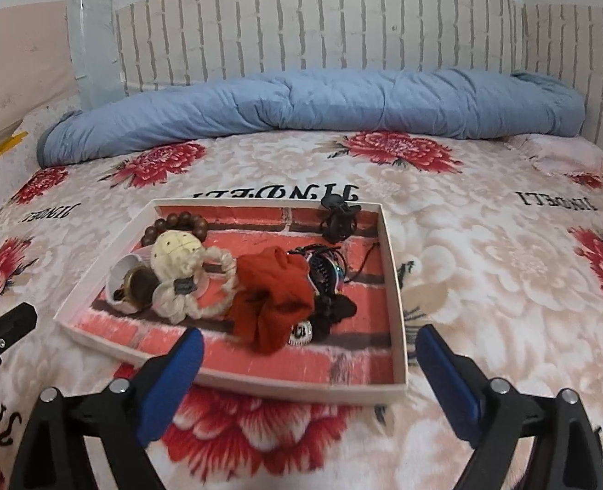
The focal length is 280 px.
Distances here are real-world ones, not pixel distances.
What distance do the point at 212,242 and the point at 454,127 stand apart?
682mm

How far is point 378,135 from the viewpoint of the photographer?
0.670m

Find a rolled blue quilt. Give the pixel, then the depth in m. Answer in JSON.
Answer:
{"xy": [307, 101], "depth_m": 0.668}

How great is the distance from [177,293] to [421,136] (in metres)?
0.699

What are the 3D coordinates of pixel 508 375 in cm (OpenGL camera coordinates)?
(17.6, -11.2, -17.5)

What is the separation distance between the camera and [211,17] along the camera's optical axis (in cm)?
81.6

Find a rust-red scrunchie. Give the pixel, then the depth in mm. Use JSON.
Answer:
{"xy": [275, 294], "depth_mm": 184}

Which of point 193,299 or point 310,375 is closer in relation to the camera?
point 310,375

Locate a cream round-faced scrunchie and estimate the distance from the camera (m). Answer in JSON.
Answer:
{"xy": [177, 253], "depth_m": 0.269}

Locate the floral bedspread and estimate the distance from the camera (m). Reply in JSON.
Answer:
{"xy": [514, 267], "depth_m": 0.274}

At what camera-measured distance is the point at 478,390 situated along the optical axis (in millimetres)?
64

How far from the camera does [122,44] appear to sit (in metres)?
0.838

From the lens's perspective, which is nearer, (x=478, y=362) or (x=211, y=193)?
(x=478, y=362)

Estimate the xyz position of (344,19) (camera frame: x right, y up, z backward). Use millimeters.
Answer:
(160, 868, -828)

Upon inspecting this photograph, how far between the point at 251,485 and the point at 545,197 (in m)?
0.645

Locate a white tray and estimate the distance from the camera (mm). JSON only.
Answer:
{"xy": [392, 299], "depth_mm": 240}

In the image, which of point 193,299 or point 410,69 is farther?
point 410,69

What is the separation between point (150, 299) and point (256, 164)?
0.357 m

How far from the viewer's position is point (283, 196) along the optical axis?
1.408 ft

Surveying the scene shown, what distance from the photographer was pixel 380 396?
167 millimetres

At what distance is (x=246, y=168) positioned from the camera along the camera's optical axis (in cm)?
52.7

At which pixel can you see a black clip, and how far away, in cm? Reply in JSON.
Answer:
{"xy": [337, 218], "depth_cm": 31.8}

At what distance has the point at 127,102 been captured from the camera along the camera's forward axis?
0.752 meters
